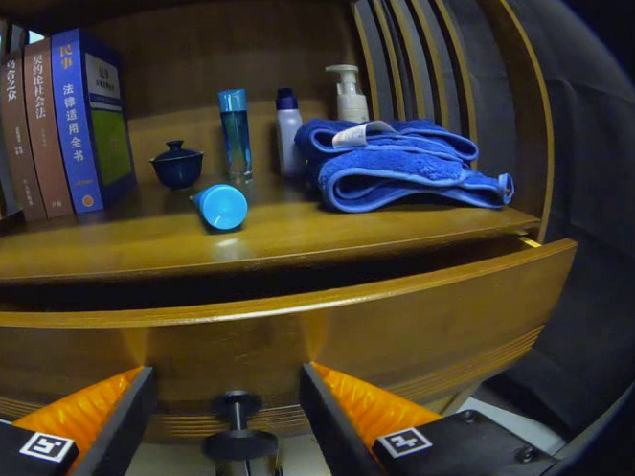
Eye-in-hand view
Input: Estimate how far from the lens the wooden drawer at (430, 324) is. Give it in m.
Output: ~0.15 m
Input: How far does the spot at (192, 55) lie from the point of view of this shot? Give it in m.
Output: ~0.40 m
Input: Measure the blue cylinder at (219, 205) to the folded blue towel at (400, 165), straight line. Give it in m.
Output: ~0.14 m
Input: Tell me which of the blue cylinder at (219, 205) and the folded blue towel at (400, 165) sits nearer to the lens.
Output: the blue cylinder
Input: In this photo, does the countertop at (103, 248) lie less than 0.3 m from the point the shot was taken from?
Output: yes
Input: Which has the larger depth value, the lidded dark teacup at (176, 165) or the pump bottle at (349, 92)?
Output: the pump bottle
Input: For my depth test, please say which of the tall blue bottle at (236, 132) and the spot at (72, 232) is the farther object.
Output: the tall blue bottle at (236, 132)
